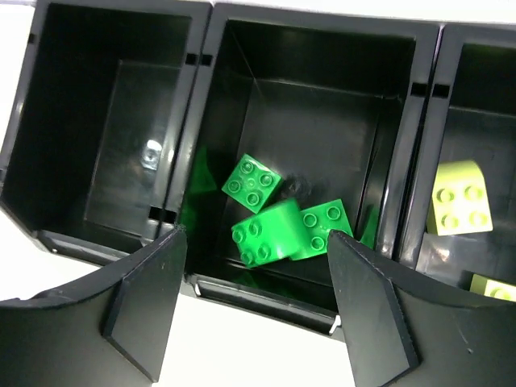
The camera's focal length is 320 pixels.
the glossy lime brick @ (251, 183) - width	32 mm
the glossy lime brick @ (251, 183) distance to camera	222 mm
